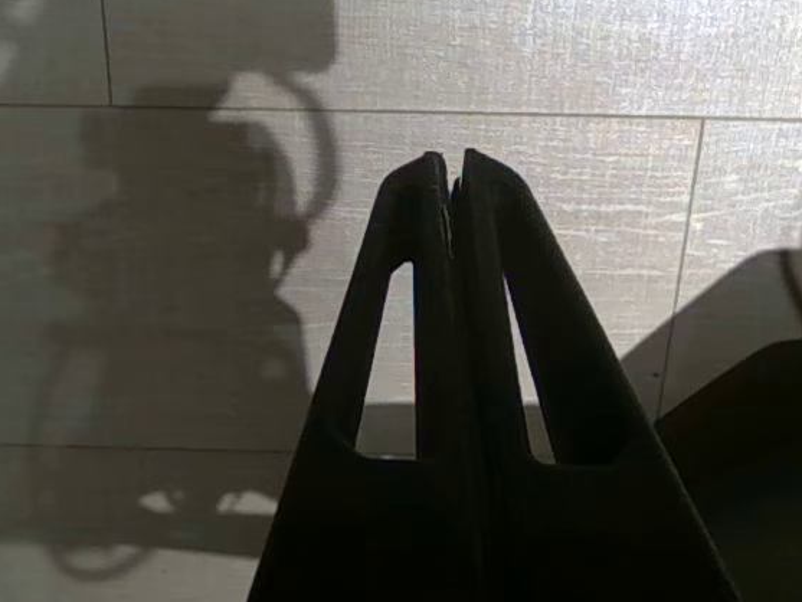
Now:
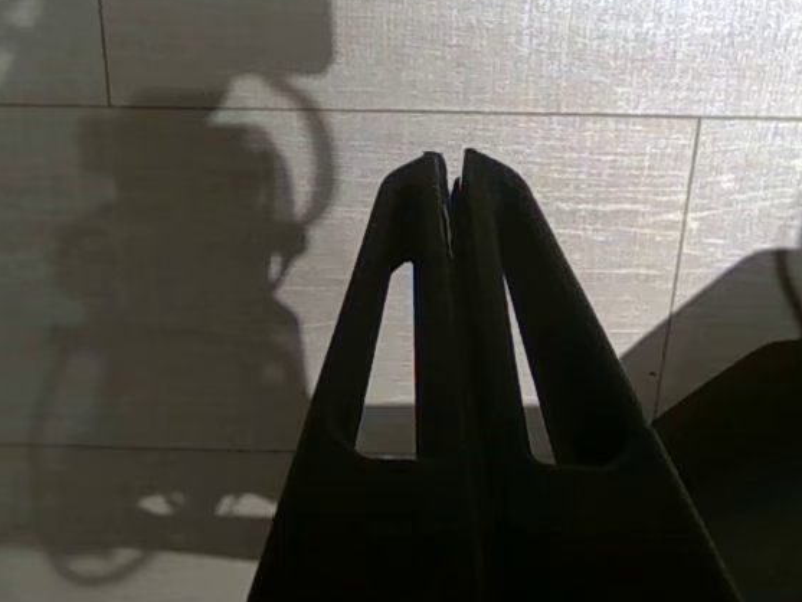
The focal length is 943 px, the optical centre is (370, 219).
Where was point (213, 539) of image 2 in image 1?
[214, 536]
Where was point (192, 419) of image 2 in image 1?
[193, 419]
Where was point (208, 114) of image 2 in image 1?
[209, 113]
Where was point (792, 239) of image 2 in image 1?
[795, 240]
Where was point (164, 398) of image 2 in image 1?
[166, 397]
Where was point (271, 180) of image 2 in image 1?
[273, 180]
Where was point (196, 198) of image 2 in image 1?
[198, 197]
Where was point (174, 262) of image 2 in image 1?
[176, 262]
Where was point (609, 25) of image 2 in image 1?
[613, 25]
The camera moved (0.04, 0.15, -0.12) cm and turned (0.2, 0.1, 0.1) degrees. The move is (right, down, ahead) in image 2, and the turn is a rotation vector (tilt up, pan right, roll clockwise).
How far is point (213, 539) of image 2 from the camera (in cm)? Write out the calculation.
In image 1: (214, 536)
Lens distortion: small
Without the rotation = (214, 536) rotated by (-0.2, -0.1, -0.1) degrees = (213, 540)
Parallax in y = 540 − 539 = 1 px, too small to triangulate
Estimated depth ≈ 54.7 cm
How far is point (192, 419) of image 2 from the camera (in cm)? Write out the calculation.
In image 1: (193, 419)
Lens distortion: small
Without the rotation = (193, 419) rotated by (-0.2, -0.1, -0.1) degrees = (192, 423)
Parallax in y = 423 − 419 = 4 px, too small to triangulate
Estimated depth ≈ 51.6 cm
